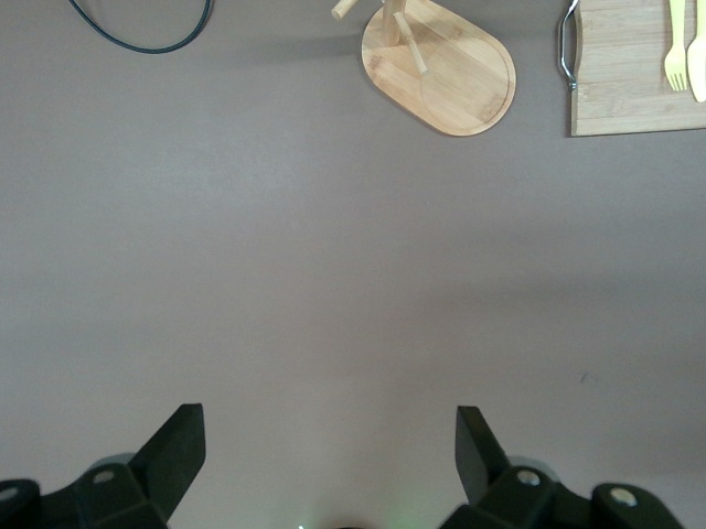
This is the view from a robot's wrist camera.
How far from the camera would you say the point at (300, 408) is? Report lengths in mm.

672 mm

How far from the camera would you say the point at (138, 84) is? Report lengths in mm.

594 mm

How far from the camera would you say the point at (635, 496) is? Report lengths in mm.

94 mm

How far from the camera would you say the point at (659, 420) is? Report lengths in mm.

659 mm

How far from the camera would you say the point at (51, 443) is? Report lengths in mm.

696 mm

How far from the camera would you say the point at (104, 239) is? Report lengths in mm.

634 mm

